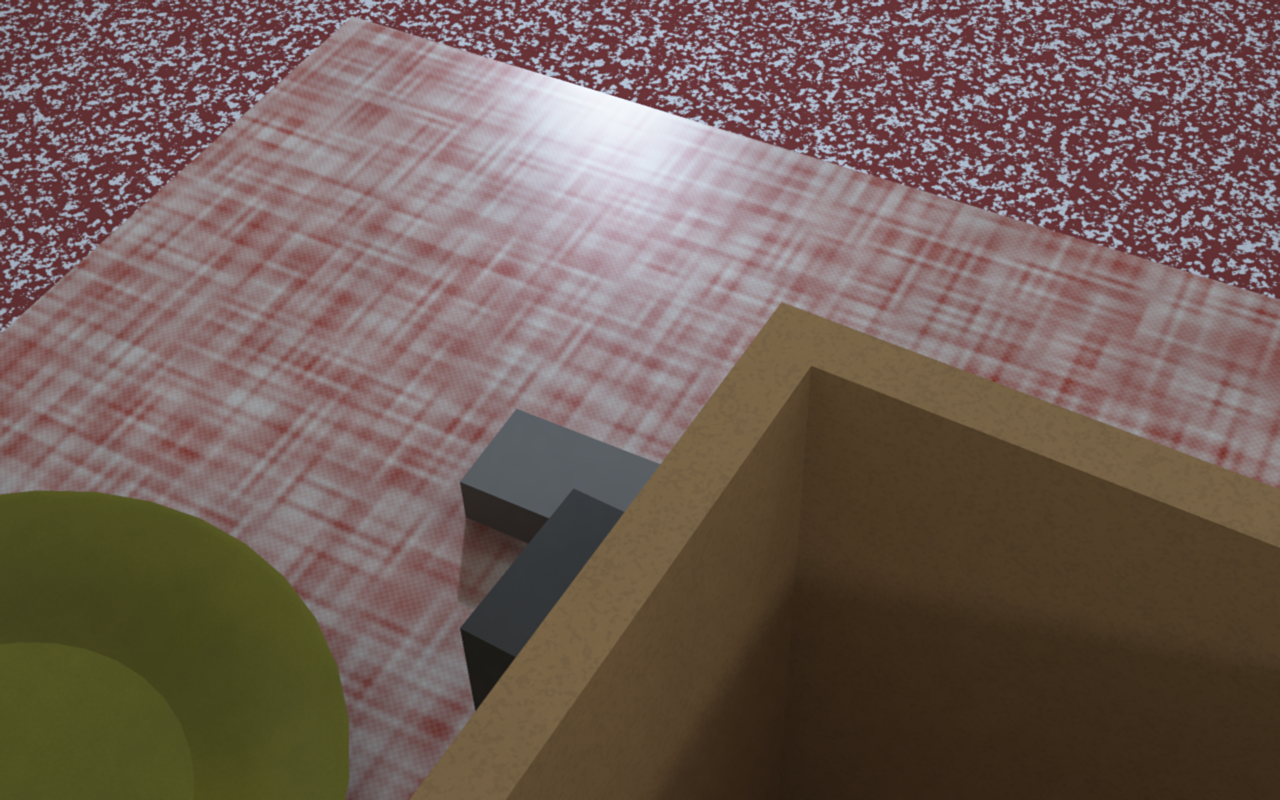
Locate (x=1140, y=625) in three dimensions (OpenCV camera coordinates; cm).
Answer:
(9.2, 4.2, 29.9)

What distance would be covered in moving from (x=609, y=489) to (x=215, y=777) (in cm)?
13.6

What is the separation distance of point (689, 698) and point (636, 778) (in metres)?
0.020

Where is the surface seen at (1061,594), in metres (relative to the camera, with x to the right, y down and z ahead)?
(0.079, 0.037, 0.305)

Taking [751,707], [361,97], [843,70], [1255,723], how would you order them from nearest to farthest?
1. [1255,723]
2. [751,707]
3. [361,97]
4. [843,70]

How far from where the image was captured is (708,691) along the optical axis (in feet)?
1.047

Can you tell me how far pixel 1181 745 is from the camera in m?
0.317

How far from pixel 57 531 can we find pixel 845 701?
24.3 cm

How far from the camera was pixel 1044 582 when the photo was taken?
0.306m

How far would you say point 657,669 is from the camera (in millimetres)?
284

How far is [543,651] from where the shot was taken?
258mm

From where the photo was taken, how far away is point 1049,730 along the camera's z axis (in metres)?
0.336

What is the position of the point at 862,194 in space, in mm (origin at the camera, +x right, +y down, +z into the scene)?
(81, -75, 592)

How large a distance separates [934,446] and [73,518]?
0.285 m

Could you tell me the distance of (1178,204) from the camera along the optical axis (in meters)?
1.810

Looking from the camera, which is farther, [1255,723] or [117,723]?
[117,723]

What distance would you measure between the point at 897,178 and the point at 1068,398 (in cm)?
136.4

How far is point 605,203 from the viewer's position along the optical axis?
0.592 metres

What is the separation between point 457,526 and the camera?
0.492m

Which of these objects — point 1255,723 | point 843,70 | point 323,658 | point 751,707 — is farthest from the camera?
point 843,70

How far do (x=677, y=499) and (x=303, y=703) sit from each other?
192 mm

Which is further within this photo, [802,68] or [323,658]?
[802,68]

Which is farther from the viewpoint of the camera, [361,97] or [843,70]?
[843,70]
